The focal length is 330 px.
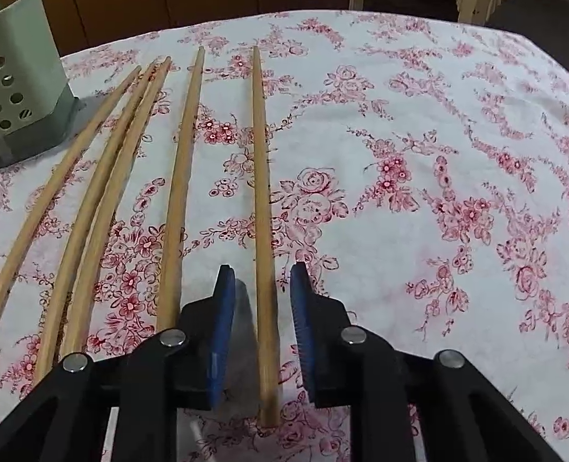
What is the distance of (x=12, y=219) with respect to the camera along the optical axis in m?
0.146

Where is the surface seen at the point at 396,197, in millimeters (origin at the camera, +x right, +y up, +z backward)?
(58, 16, -161)

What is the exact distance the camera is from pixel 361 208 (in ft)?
0.515

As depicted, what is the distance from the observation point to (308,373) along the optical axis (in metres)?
0.076

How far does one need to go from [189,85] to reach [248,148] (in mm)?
87

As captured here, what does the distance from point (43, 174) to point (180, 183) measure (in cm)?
10.3

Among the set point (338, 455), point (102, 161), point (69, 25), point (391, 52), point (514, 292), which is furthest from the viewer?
point (69, 25)

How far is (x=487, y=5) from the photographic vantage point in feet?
1.671

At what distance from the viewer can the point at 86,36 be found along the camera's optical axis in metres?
1.011

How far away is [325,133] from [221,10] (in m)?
1.292

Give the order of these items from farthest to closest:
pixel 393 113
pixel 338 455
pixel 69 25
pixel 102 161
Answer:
1. pixel 69 25
2. pixel 393 113
3. pixel 102 161
4. pixel 338 455

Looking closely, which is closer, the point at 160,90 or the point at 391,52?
the point at 160,90

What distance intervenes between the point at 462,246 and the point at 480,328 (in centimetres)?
4.2

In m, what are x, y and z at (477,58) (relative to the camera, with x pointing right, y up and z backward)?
(0.218, 0.181, -0.274)

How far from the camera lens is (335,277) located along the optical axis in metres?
0.137

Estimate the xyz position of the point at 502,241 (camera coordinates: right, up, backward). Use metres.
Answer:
(0.117, -0.009, -0.147)

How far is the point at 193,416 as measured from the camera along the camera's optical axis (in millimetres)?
103

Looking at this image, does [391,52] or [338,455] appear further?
[391,52]

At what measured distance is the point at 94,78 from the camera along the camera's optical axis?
230 mm

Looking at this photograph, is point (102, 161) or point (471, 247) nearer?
point (471, 247)

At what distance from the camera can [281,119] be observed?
195 millimetres

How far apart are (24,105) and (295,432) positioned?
0.771 feet

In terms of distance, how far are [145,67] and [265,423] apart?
272 millimetres
